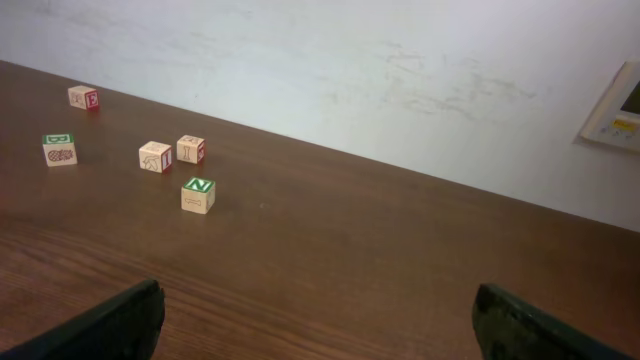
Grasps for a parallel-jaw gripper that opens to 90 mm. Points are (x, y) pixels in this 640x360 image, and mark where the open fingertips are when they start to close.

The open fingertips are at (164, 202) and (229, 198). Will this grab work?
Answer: Yes

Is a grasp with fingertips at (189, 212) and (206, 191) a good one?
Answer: Yes

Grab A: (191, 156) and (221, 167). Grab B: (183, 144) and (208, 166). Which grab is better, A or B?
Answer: B

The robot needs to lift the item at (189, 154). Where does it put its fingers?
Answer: [[174, 151], [208, 160]]

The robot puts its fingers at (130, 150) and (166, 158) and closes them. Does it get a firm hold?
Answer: No

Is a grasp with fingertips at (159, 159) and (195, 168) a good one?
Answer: No

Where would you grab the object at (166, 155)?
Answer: [[129, 160], [182, 163]]

